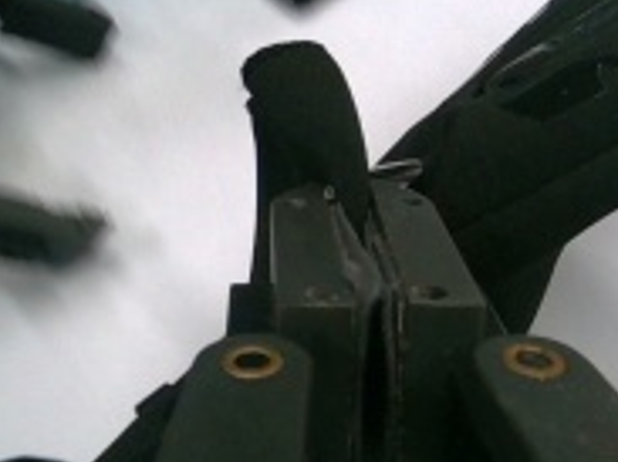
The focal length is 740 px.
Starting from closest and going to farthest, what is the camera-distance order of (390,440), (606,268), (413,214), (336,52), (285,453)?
(285,453)
(390,440)
(413,214)
(606,268)
(336,52)

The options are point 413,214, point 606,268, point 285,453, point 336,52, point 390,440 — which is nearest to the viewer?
point 285,453

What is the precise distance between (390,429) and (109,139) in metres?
0.203

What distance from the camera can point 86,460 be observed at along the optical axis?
0.657ft

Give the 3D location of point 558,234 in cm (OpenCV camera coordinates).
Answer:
(4.2, 0.0, 12.5)

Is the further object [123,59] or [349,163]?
[123,59]

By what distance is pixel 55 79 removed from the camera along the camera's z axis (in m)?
0.279

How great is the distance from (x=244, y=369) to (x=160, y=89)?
21.2cm

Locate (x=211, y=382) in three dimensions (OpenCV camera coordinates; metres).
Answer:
(-0.009, 0.014, 0.067)

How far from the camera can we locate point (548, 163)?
125mm

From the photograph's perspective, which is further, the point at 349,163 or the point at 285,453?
the point at 349,163

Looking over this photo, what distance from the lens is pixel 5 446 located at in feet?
0.677

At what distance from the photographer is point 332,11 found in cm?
26.9

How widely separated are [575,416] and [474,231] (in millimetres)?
67

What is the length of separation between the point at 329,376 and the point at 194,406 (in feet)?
0.063

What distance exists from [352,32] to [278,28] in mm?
28

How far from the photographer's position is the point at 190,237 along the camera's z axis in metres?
0.231

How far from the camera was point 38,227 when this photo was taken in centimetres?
20.6

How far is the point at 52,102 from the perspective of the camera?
273 millimetres

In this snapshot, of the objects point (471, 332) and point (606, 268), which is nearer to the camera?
point (471, 332)

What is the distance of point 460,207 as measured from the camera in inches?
5.15

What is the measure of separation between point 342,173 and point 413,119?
0.129m

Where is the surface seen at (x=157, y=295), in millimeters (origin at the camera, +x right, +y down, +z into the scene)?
(-46, 19, 223)
